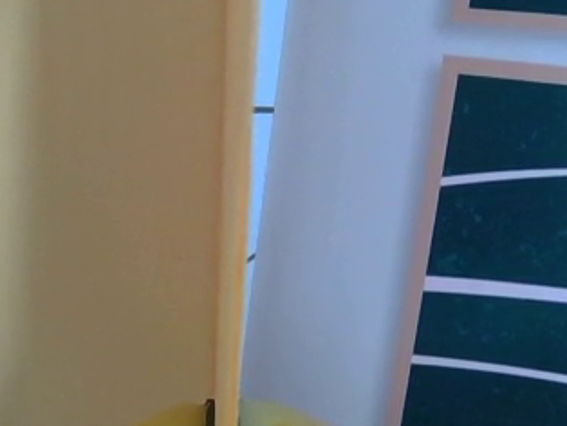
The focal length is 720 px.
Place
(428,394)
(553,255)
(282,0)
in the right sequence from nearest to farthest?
(282,0)
(553,255)
(428,394)

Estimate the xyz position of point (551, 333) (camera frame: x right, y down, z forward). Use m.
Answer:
(0.175, 0.078, 0.492)

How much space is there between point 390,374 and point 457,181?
145 millimetres

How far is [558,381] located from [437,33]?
0.244 meters

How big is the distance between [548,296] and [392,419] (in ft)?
0.452

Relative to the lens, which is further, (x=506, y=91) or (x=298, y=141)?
(x=298, y=141)

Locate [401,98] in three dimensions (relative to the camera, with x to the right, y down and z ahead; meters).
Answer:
(0.079, -0.079, 0.494)

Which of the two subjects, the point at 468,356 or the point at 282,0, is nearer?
the point at 282,0

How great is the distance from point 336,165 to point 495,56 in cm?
12.6

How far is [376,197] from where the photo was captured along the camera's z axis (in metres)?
0.507

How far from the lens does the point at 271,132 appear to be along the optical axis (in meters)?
0.512

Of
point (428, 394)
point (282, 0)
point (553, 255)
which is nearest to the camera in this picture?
point (282, 0)

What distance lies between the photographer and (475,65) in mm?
481

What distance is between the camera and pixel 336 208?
0.514 meters

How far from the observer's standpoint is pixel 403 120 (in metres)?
0.496

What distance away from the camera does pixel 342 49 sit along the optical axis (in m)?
0.499

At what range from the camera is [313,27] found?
500 mm

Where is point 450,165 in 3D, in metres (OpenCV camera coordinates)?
(0.111, -0.033, 0.493)

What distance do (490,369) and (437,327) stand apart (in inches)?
1.70

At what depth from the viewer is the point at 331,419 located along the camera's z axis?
53.7 cm

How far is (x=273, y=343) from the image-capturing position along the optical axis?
21.17 inches

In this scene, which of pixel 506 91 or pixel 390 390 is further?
pixel 390 390

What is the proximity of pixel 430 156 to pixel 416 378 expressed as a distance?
156mm
